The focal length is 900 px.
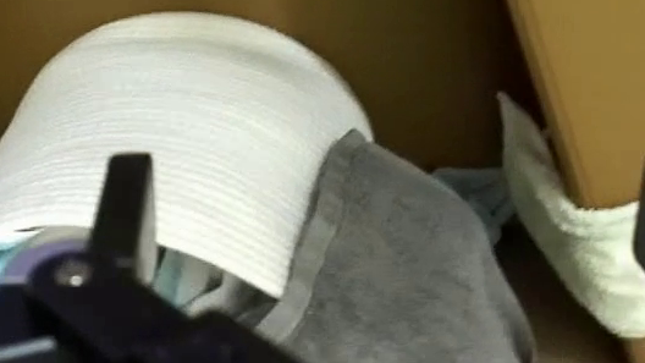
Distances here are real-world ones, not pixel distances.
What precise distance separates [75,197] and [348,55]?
1.120 ft

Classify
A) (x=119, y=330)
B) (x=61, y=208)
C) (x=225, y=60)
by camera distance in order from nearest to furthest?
(x=119, y=330) < (x=61, y=208) < (x=225, y=60)

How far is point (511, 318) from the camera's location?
0.677 meters

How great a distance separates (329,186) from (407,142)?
233mm

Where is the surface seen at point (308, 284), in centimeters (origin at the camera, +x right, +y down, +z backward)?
(-1.0, 6.4, -57.3)

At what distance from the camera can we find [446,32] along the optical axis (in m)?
0.797

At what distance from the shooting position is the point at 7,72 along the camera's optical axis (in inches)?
34.16

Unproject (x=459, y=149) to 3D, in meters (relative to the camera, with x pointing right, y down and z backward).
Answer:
(0.128, -0.031, -0.863)

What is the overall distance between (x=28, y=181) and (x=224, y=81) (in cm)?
18.6

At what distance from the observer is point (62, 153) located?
60.5 cm

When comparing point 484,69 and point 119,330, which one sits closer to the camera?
point 119,330

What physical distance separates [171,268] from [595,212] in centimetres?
30.4

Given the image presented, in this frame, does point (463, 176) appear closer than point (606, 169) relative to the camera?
No

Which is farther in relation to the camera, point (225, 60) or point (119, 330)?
point (225, 60)

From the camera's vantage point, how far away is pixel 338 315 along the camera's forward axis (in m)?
0.577

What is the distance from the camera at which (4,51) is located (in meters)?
0.855

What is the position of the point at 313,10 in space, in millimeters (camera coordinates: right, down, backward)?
(-9, -153, -791)

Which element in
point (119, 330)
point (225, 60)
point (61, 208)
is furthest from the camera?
point (225, 60)

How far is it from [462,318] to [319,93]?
0.784ft

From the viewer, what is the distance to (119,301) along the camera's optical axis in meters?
0.111

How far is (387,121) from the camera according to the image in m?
0.850

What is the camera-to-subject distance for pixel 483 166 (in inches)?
34.38

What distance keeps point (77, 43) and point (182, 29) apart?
103mm
